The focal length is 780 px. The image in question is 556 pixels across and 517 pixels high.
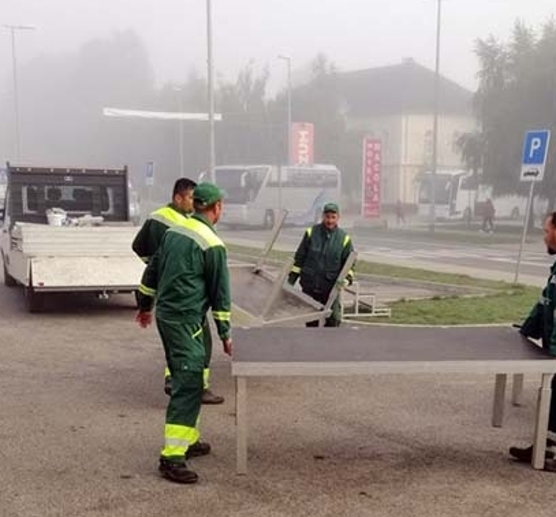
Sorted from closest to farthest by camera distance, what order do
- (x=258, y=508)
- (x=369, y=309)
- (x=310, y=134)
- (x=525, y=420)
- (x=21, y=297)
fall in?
(x=258, y=508) < (x=525, y=420) < (x=369, y=309) < (x=21, y=297) < (x=310, y=134)

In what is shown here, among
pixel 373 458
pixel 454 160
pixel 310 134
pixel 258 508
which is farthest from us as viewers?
pixel 454 160

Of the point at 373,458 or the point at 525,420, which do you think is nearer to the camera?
the point at 373,458

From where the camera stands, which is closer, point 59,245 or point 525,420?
point 525,420

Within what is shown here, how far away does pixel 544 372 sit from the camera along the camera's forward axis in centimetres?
485

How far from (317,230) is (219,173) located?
104 ft

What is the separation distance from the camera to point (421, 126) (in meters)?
66.2

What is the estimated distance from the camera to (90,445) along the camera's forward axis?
5.45 meters

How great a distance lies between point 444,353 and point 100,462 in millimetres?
2339

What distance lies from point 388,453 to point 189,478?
1.43 m

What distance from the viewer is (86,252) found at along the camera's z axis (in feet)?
35.8

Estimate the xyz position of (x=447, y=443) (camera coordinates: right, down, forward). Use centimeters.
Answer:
(121, 132, 555)

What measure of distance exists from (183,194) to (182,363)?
2.63m

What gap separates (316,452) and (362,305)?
565 cm

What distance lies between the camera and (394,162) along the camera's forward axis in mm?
65868

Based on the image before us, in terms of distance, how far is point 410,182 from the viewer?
64.9m

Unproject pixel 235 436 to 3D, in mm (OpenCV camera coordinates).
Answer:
(-305, 1291, 5695)

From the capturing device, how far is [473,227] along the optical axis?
4150 cm

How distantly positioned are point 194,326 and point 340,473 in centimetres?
131

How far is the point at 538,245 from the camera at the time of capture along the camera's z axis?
96.5 feet

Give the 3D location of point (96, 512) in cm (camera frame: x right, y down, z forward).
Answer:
(-98, 137, 430)

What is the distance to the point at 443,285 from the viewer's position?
46.9ft
